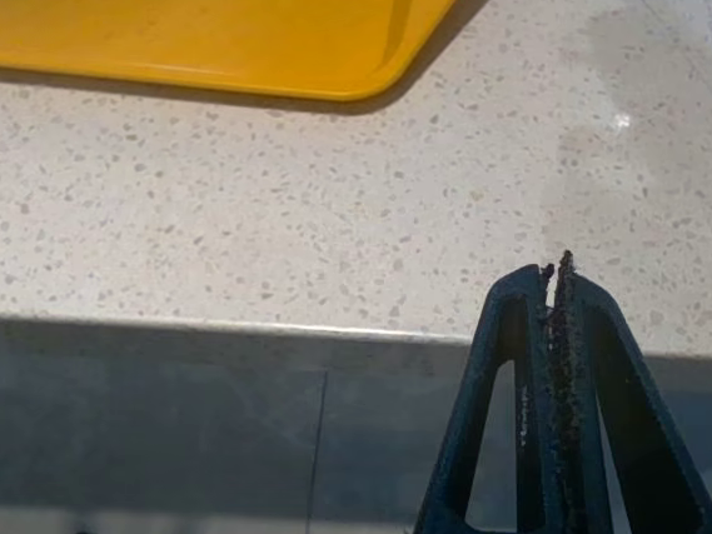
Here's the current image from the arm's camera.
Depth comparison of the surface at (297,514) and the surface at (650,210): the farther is the surface at (297,514).
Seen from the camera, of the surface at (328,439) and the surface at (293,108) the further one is the surface at (328,439).
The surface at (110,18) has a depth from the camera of 360 mm.
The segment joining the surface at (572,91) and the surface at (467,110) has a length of 46 mm.
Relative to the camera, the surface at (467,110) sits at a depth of 329 mm.
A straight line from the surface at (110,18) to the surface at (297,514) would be 855 mm long.
